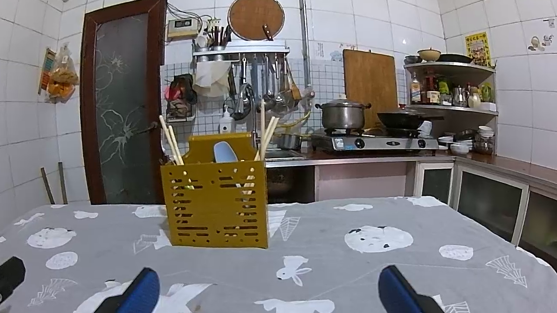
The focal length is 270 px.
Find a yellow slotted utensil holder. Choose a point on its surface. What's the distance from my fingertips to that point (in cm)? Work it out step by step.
Where the fingertips would meet: pixel (269, 263), depth ~ 12.9 cm
Yellow slotted utensil holder: pixel (216, 205), depth ~ 37.6 cm
Forward = object depth - fingertip depth = 37.6 - 12.9 = 24.7 cm
Right of the fingertips ~ -7.4 cm
Down from the fingertips ~ -1.5 cm
Straight-line distance = sqrt(forward**2 + right**2 + down**2) = sqrt(24.7**2 + (-7.4)**2 + (-1.5)**2) = 25.8 cm
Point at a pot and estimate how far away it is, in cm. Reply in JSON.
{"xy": [342, 114], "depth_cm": 133.2}
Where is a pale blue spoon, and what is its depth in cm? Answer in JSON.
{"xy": [225, 154], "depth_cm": 41.3}
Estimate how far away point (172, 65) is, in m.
1.493
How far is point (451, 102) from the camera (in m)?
1.495
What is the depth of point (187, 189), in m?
0.371
